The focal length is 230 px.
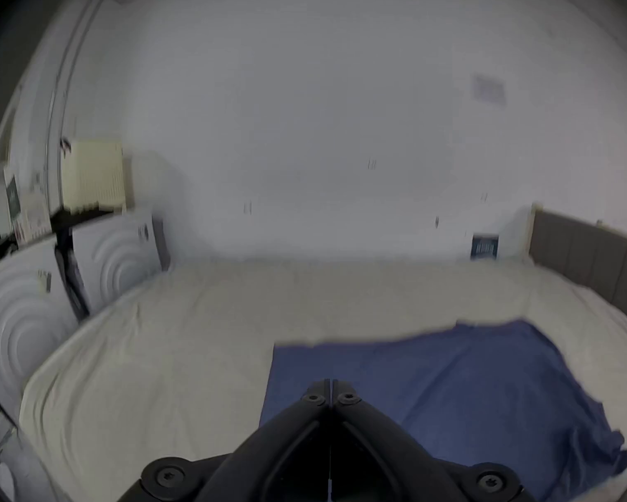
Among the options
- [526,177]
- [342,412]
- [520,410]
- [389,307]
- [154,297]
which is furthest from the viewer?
[526,177]

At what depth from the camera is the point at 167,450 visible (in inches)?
9.10

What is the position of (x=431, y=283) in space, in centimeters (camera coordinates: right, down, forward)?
(41.7, 10.9, 76.1)

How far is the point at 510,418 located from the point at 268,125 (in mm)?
1383

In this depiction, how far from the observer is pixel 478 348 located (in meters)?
0.407

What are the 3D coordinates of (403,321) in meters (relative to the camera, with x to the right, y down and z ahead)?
(0.229, 0.177, 0.549)

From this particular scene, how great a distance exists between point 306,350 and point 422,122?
1132mm

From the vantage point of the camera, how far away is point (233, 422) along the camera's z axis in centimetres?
30.1

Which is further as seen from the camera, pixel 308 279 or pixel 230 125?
pixel 230 125

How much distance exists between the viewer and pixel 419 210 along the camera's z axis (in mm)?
1094

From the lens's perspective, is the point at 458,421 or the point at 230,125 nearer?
the point at 458,421

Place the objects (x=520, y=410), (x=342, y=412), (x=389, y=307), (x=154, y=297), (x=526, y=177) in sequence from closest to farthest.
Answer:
(x=342, y=412) < (x=520, y=410) < (x=389, y=307) < (x=154, y=297) < (x=526, y=177)

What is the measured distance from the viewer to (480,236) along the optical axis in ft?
3.501

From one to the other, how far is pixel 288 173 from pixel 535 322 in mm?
1182

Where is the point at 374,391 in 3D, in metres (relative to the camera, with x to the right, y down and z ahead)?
(0.104, 0.242, 0.348)

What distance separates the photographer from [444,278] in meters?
0.794

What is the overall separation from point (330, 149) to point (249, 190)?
1.517ft

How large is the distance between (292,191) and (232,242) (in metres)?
0.450

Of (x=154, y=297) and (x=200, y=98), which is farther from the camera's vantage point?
(x=200, y=98)

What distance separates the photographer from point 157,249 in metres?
1.263

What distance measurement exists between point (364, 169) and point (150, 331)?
3.562ft

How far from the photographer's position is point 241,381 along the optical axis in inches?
15.32

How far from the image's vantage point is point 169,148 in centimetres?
120.0
